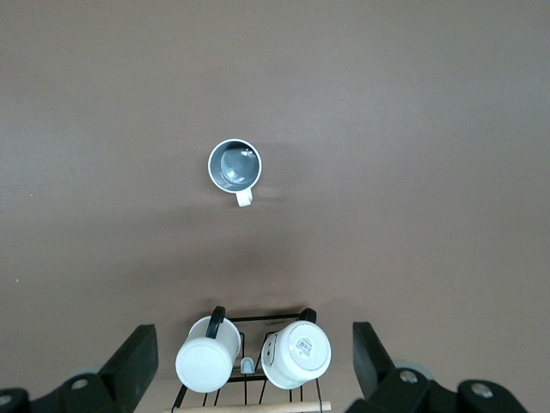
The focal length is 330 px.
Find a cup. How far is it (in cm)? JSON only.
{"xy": [296, 352], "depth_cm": 50.2}
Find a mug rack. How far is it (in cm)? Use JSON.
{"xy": [308, 314], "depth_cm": 57.2}
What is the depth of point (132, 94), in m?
0.590
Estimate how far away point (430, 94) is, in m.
0.587
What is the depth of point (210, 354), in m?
0.497
